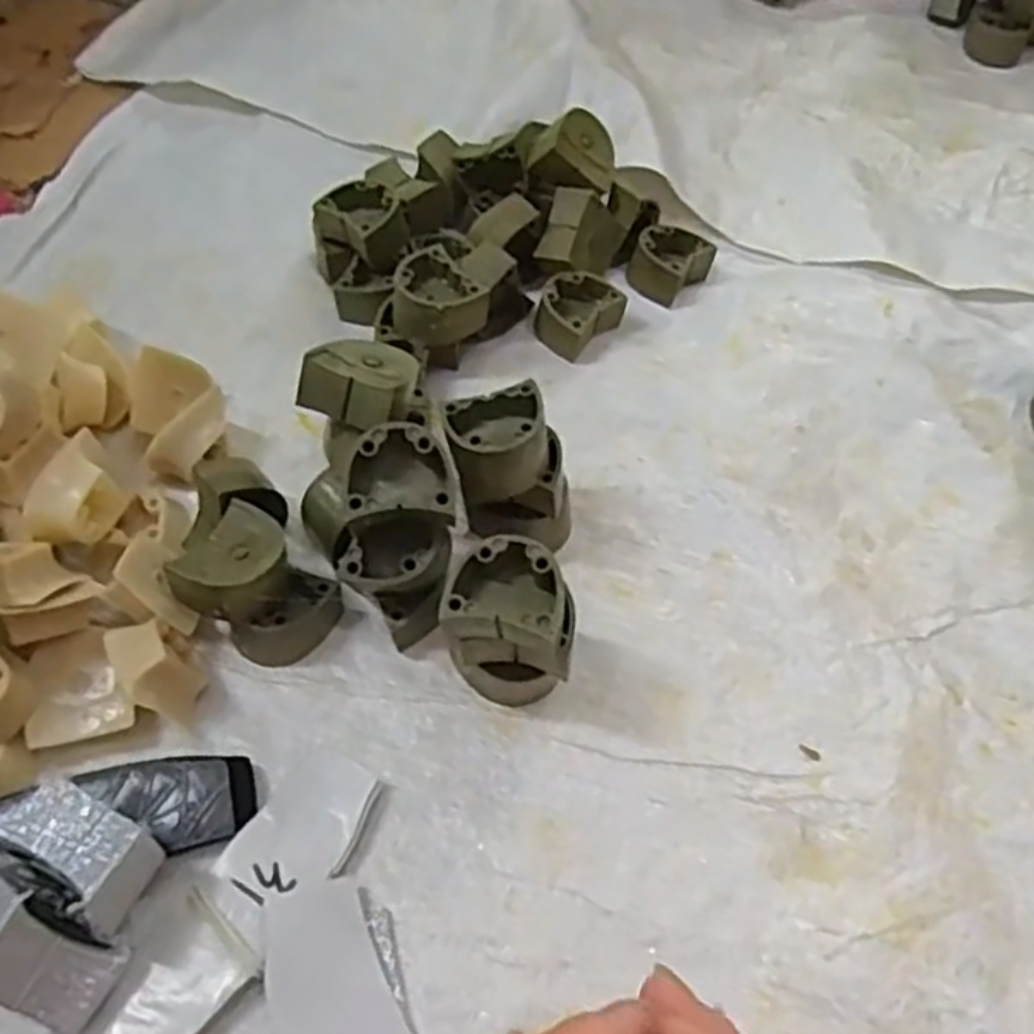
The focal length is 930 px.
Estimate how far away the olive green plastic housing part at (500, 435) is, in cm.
41.5
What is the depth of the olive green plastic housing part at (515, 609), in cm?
38.4
